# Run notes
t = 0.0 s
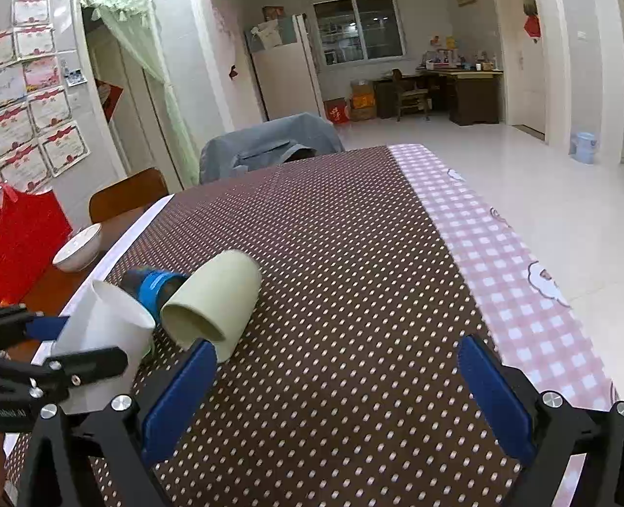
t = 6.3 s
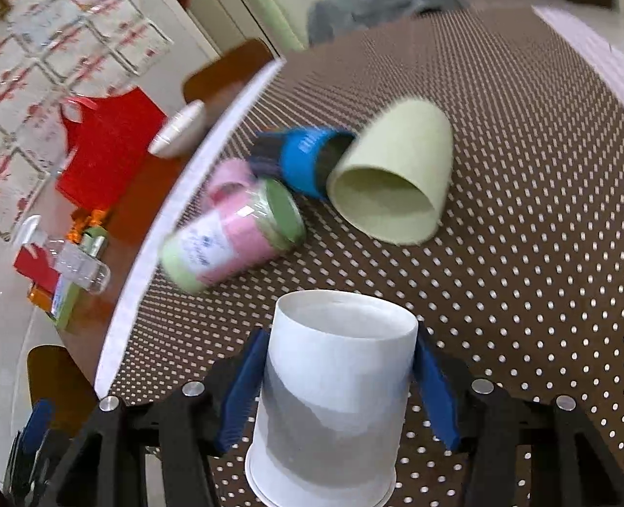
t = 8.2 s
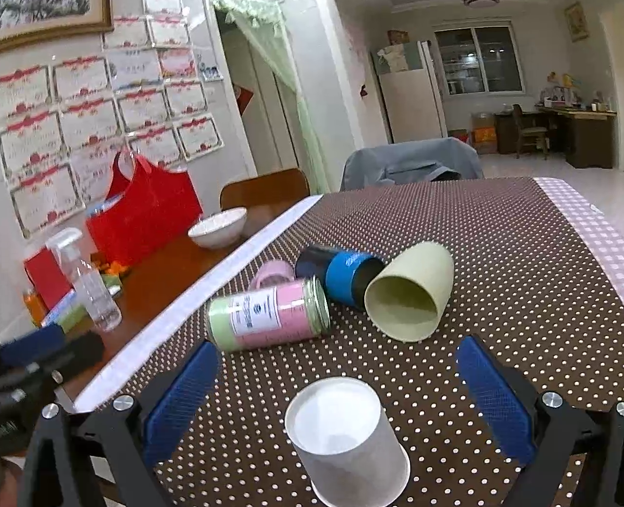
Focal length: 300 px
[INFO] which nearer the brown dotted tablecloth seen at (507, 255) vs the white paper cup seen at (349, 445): The white paper cup
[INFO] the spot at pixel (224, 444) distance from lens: 223 mm
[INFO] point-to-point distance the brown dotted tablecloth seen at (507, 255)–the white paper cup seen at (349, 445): 357 mm
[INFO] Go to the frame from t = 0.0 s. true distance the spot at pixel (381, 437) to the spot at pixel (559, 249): 1594 mm
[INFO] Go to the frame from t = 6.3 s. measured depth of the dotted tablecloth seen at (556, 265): 153 mm
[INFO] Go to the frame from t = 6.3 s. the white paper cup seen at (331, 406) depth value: 85 mm
